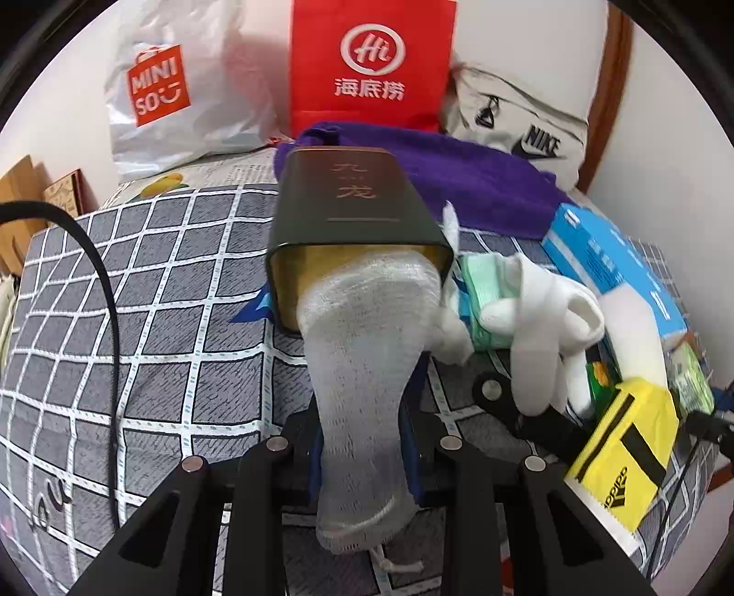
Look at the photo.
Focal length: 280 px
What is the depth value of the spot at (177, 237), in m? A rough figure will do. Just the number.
0.18
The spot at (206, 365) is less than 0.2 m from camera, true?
Yep
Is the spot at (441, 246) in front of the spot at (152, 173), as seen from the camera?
Yep
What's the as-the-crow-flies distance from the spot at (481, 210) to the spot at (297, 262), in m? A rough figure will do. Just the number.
0.19
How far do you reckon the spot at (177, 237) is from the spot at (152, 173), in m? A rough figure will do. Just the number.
0.22
